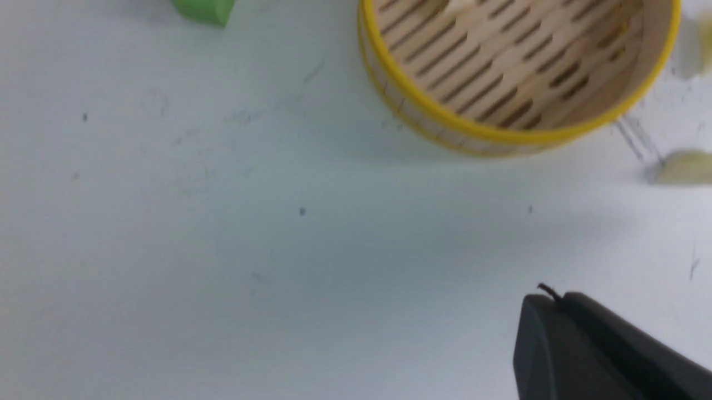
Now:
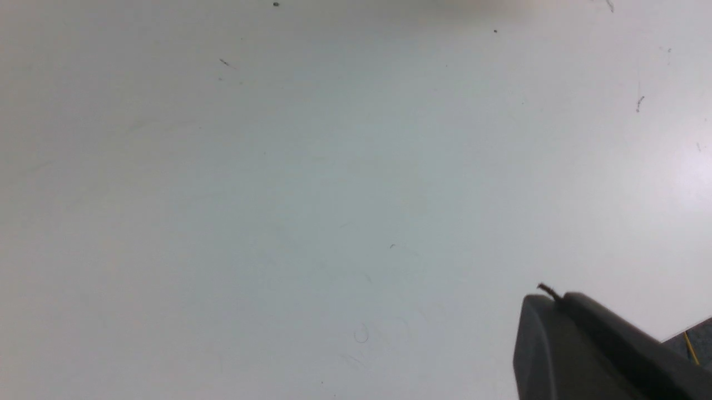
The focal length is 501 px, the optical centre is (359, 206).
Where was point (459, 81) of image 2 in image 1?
[487, 271]
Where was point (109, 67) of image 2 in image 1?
[150, 301]
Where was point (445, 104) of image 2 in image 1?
[473, 298]
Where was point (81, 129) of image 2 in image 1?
[132, 365]
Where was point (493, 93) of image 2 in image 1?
[523, 280]
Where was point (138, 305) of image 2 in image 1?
out of view
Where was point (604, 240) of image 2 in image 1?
out of view
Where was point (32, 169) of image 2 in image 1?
out of view
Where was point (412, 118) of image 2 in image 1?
[439, 317]
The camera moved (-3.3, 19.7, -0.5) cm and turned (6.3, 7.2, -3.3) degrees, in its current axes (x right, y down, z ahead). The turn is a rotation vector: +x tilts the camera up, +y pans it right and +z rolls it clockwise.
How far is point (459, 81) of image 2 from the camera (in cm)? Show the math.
Same point in image 1: (487, 271)
Lens distortion: small
With the camera's turn undone = (487, 271) rotated by (-6.3, -7.2, 3.3) degrees = (418, 331)
Parallax in y = 331 - 81 = 250 px
Pixels from centre = 331 - 206 = 125 px
Depth = (focal length * move down - pixels from centre * move ahead) / parallax = (501 * 19.7 - 125 * (-0.5)) / 250 = (9869.7 - (-62.5)) / 250 = 9932.2 / 250 = 39.7 cm
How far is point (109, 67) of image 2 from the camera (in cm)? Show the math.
Same point in image 1: (150, 301)
Lens distortion: small
With the camera's turn undone = (150, 301) rotated by (-6.3, -7.2, 3.3) degrees = (57, 352)
Parallax in y = 352 - 67 = 285 px
Pixels from centre = 352 - 206 = 146 px
Depth = (focal length * move down - pixels from centre * move ahead) / parallax = (501 * 19.7 - 146 * (-0.5)) / 285 = (9869.7 - (-73)) / 285 = 9942.7 / 285 = 34.9 cm
